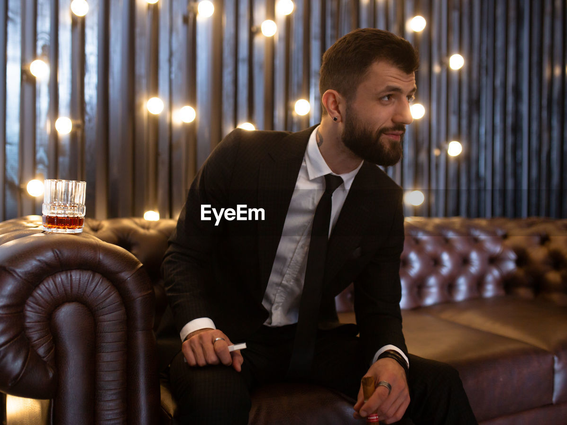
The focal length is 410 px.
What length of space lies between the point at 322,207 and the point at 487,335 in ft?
3.30

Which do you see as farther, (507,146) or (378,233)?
(507,146)

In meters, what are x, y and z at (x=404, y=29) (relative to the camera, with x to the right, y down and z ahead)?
(0.84, -1.28, 2.84)

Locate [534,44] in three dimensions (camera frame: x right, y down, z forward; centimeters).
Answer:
(198, -133, 324)

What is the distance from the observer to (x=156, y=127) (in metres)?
2.20

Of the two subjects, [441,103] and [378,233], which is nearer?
[378,233]

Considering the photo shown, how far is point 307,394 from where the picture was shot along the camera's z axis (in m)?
1.20

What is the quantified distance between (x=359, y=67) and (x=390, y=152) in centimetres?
32

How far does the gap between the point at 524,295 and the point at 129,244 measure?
7.47ft

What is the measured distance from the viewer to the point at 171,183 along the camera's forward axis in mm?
2237

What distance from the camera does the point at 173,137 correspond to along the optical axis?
2.24 meters

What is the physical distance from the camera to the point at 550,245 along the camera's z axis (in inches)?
96.5

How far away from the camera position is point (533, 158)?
3.23m

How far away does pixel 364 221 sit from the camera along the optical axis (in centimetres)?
139

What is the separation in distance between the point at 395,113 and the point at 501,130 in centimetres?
219

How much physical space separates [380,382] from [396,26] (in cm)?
250

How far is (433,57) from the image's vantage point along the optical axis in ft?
9.63

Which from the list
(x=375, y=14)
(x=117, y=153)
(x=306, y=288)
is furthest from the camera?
(x=375, y=14)

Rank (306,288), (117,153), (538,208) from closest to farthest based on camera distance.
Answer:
(306,288), (117,153), (538,208)

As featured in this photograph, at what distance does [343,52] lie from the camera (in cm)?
147

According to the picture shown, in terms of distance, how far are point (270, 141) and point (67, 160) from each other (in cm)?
116

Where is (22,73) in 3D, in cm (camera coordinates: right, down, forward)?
(-125, -67, 192)

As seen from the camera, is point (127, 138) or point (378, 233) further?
point (127, 138)
